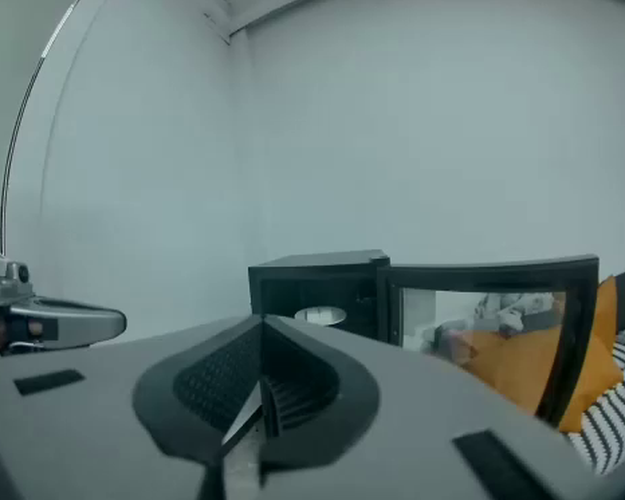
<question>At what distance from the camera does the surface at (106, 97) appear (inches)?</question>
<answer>13.8 in</answer>
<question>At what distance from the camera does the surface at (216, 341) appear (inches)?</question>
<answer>3.2 in</answer>
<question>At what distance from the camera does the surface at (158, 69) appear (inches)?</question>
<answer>20.5 in</answer>
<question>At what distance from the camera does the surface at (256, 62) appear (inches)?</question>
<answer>38.7 in</answer>
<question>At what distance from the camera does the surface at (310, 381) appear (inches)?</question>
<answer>3.0 in</answer>
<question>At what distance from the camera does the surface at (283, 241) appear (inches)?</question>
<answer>41.4 in</answer>
